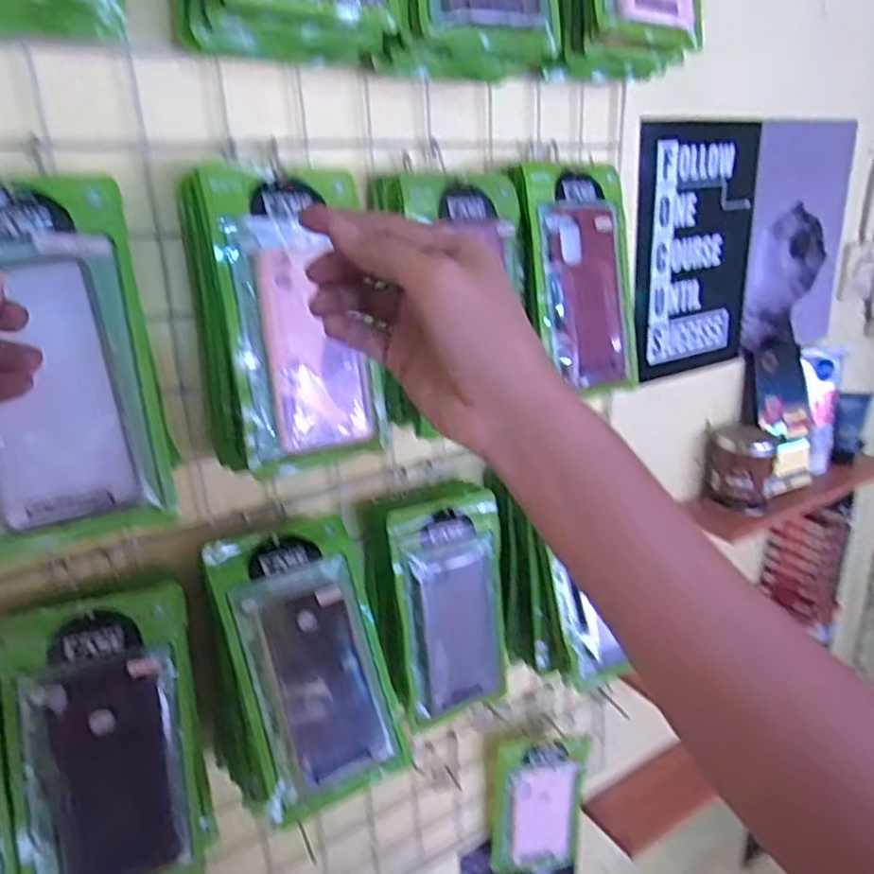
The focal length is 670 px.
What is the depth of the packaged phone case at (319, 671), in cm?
51.9
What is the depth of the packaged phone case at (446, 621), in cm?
62.8
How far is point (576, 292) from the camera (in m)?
0.605
